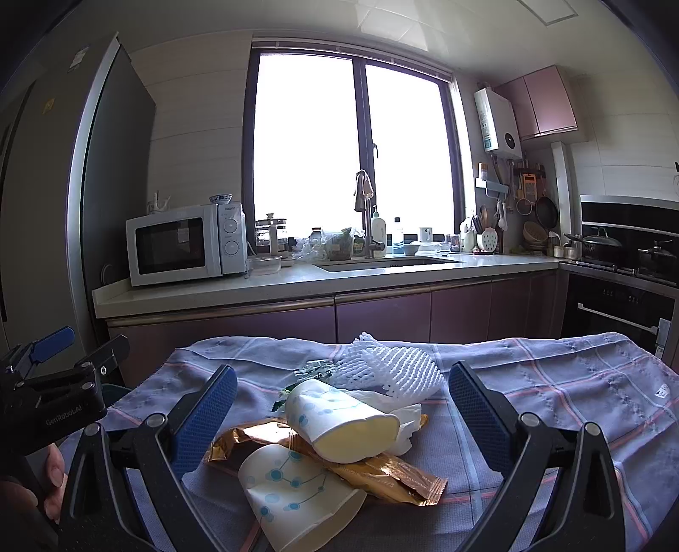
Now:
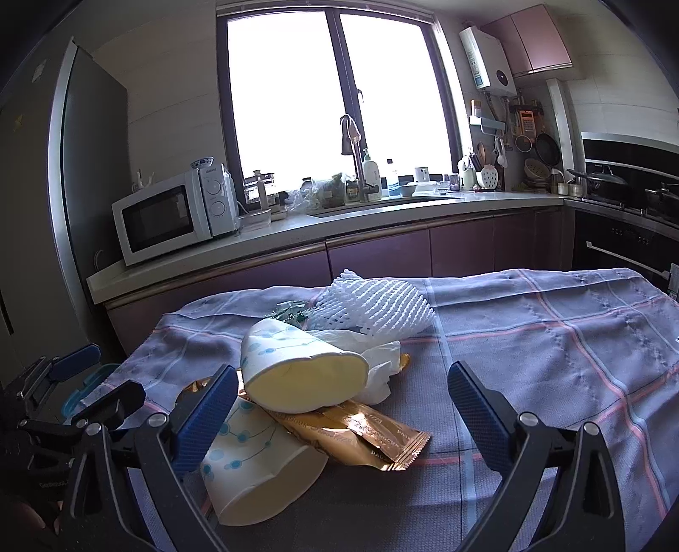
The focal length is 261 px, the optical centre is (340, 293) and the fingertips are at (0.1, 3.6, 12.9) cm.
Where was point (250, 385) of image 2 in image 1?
[317, 442]
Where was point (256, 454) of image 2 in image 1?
[311, 497]
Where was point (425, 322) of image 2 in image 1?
[436, 387]
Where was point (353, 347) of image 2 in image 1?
[380, 407]
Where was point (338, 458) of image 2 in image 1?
[383, 498]
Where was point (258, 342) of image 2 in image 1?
[311, 402]
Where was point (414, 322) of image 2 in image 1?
[429, 386]
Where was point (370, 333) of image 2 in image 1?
[395, 395]
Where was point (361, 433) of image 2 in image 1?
[399, 478]
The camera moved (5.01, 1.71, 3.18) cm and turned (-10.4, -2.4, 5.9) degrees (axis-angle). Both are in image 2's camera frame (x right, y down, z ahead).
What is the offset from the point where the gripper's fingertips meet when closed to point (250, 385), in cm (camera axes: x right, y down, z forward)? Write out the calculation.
Same point in image 1: (317, 442)
Lens distortion: too large to triangulate
Estimated depth ~ 13.4 cm
Right of the camera ~ -5.1 cm
Down from the camera ~ 5.2 cm
Offset = (right, down, depth) - fingertips = (-5.1, 5.2, 13.4) - (0.1, 3.6, 12.9) = (-5.2, 1.6, 0.5) cm
Would closing now pinch that exact spot? no
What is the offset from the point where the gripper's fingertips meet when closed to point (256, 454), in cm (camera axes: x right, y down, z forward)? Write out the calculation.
Same point in image 1: (311, 497)
Lens distortion: too large to triangulate
Estimated depth ~ 12.6 cm
Right of the camera ~ -4.9 cm
Down from the camera ~ 9.5 cm
Offset = (right, down, depth) - fingertips = (-4.9, 9.5, 12.6) - (0.1, 3.6, 12.9) = (-5.0, 5.9, -0.3) cm
Would closing now pinch that exact spot? no
